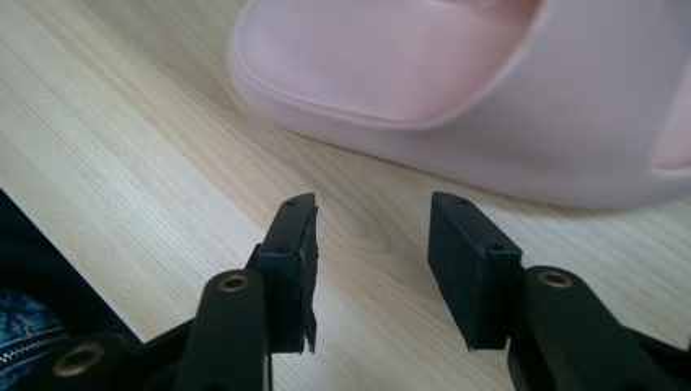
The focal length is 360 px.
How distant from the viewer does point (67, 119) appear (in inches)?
8.12

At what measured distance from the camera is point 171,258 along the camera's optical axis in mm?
186

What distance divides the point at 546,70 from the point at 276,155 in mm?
133

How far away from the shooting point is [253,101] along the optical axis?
0.186 m

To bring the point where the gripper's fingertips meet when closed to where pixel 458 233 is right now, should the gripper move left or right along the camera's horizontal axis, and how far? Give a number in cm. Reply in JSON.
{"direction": "right", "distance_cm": 1.8}

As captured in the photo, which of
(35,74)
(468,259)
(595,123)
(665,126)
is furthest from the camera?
(35,74)

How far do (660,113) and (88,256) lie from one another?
274 mm

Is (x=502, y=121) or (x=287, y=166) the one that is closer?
(x=502, y=121)

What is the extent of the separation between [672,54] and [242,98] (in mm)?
198

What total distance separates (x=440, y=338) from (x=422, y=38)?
148mm

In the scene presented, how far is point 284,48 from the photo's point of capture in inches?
6.96

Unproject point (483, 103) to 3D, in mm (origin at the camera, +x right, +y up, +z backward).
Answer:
(52, 35, -133)

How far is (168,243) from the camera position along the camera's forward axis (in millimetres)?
188

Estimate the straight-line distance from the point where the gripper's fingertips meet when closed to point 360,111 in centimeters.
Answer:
7.4

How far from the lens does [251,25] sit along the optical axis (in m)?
0.180

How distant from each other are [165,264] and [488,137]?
17.0 centimetres

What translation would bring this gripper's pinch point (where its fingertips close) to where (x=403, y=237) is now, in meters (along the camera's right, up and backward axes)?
(0.021, -0.015, -0.071)

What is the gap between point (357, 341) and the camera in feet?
0.567

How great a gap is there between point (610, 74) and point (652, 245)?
103mm

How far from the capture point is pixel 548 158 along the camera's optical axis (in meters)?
0.150

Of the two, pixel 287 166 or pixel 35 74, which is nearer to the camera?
pixel 287 166

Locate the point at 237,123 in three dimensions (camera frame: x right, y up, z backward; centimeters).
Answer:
(-6.1, 4.1, -20.2)

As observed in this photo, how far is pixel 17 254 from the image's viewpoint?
9.21 inches

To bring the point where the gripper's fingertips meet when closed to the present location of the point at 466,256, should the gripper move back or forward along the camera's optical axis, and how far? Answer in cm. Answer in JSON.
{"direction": "back", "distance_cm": 3.3}

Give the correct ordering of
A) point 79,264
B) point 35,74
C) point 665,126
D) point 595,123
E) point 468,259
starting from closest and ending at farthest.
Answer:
point 468,259 → point 595,123 → point 665,126 → point 79,264 → point 35,74

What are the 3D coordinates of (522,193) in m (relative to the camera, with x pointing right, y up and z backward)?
(0.086, 0.001, -0.171)

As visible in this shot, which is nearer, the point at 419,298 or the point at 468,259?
the point at 468,259
